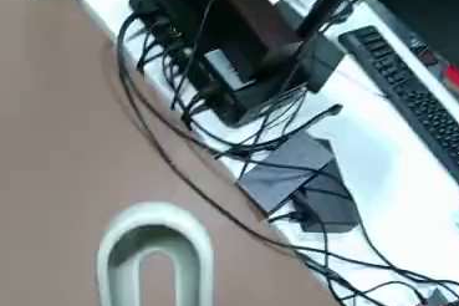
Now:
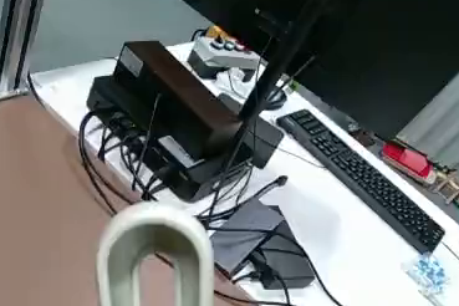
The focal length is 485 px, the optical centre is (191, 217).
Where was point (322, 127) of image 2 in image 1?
[389, 49]
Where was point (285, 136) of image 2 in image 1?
[346, 56]
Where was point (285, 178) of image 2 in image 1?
[340, 107]
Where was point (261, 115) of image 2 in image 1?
[322, 29]
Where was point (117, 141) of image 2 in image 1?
[159, 50]
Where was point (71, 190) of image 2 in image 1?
[105, 106]
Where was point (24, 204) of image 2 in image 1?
[53, 119]
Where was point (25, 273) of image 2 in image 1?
[50, 196]
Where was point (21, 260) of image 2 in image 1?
[47, 182]
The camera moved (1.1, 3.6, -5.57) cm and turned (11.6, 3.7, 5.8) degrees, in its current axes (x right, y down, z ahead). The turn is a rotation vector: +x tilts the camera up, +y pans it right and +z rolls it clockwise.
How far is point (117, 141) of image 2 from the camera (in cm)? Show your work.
Match in image 1: (159, 50)
Lens distortion: small
Corrected for the turn = (159, 50) rotated by (-11.6, -3.7, -5.8) degrees = (118, 158)
Disparity in y = 158 - 141 = 17 px
Pixels from centre = 158 - 217 = -59 px
Depth = (focal length × move down - pixels from centre × move ahead) / disparity = (485 × 3.6 - (-59) × (-5.57)) / 17 = (1746 - 328.63) / 17 = 1417.37 / 17 = 83.4 cm
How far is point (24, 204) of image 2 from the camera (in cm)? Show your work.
Match in image 1: (53, 119)
Lens distortion: small
Corrected for the turn = (53, 119) rotated by (-11.6, -3.7, -5.8) degrees = (17, 233)
Disparity in y = 233 - 204 = 29 px
Pixels from centre = 233 - 217 = 16 px
Depth = (focal length × move down - pixels from centre × move ahead) / disparity = (485 × 3.6 - 16 × (-5.57)) / 29 = (1746 - (-89.12)) / 29 = 1835.12 / 29 = 63.3 cm
